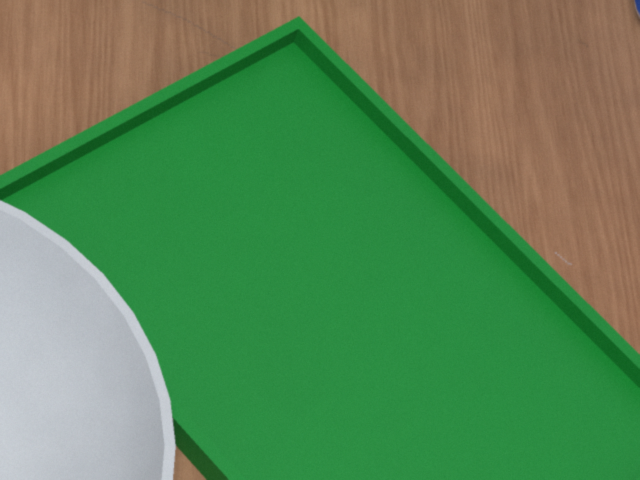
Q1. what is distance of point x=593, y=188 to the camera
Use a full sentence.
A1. Seen from the camera, point x=593, y=188 lies at a depth of 0.750 m.

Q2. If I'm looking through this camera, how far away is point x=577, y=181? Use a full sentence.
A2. From where the picture was taken, point x=577, y=181 is about 0.750 m away.

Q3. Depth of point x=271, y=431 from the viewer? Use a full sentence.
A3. Measured from the camera, point x=271, y=431 is 0.656 m away.

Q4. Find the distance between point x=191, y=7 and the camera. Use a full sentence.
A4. The picture puts point x=191, y=7 at a depth of 0.754 m.

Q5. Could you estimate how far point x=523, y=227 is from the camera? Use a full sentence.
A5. The camera sees point x=523, y=227 at a depth of 0.732 m.

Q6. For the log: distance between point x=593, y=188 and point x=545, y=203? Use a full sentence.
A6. The actual distance between point x=593, y=188 and point x=545, y=203 is close to 0.020 m.

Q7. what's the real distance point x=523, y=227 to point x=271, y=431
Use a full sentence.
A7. Point x=271, y=431 lies at a distance from point x=523, y=227 of about 0.127 m.

